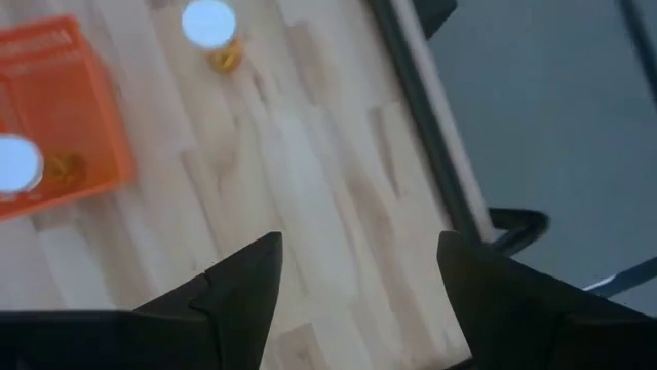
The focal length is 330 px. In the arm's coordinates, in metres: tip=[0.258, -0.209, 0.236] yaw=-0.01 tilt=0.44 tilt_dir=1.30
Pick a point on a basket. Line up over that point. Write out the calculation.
Basket: at (58, 103)
Spot straight below the gripper: (312, 218)
Gap right in the picture ≈ -0.256 m
Gap up in the picture ≈ 0.116 m
Picture right, in the arm's axes = (cos(yaw), sin(yaw)) = (cos(-0.01), sin(-0.01)) = (1.000, -0.010)
Picture up, in the arm's axes = (-sin(yaw), cos(yaw)) = (0.010, 1.000)
Move = gap right · picture right + gap up · picture up = -0.256 · (1.000, -0.010) + 0.116 · (0.010, 1.000) = (-0.255, 0.119) m
New position = tip + move = (0.258, -0.209) + (-0.255, 0.119) = (0.003, -0.090) m
Distance to move = √((-0.255)² + 0.119²) = 0.281 m
Lined up before moving (within 0.02 m)? 0.281 ≥ 0.02, so no
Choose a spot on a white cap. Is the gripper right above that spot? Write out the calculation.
White cap: at (208, 15)
Spot straight below the gripper: (312, 218)
Gap right in the picture ≈ -0.095 m
Gap up in the picture ≈ 0.177 m
Picture right, in the arm's axes = (cos(yaw), sin(yaw)) = (cos(-0.01), sin(-0.01)) = (1.000, -0.010)
Picture up, in the arm's axes = (-sin(yaw), cos(yaw)) = (0.010, 1.000)
Move = gap right · picture right + gap up · picture up = -0.095 · (1.000, -0.010) + 0.177 · (0.010, 1.000) = (-0.093, 0.178) m
New position = tip + move = (0.258, -0.209) + (-0.093, 0.178) = (0.165, -0.031) m
Distance to move = √((-0.093)² + 0.178²) = 0.201 m
Lined up (within 0.02 m)? 0.201 ≥ 0.02, so no
